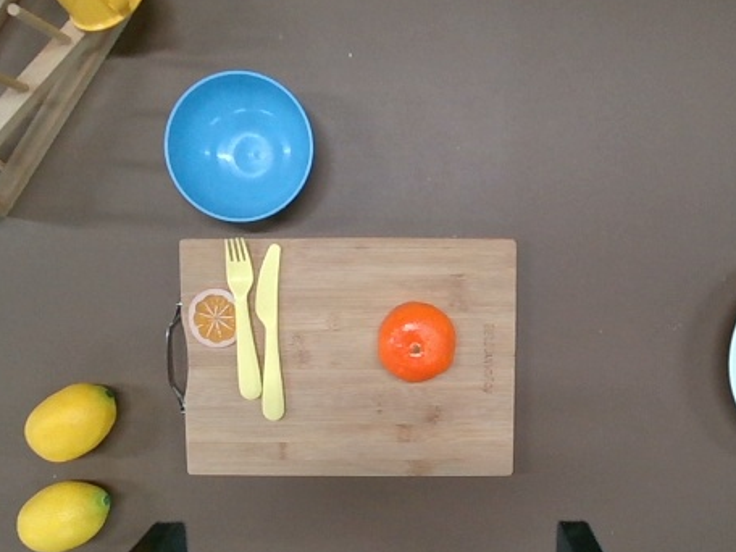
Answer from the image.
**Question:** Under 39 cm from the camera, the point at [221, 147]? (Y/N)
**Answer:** N

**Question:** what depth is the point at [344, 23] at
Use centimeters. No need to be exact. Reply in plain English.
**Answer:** Relative to the camera, the point at [344, 23] sits at a depth of 62 cm.

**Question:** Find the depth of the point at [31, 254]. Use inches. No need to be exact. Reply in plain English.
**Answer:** The point at [31, 254] lies at roughly 26 in from the camera.

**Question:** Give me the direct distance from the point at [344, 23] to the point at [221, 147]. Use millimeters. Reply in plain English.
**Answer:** The distance from the point at [344, 23] to the point at [221, 147] is 169 mm.

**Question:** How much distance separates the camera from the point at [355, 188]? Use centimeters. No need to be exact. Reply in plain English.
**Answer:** The point at [355, 188] lies at roughly 62 cm from the camera.

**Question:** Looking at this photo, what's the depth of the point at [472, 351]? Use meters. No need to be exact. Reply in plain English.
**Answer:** Relative to the camera, the point at [472, 351] sits at a depth of 0.61 m.

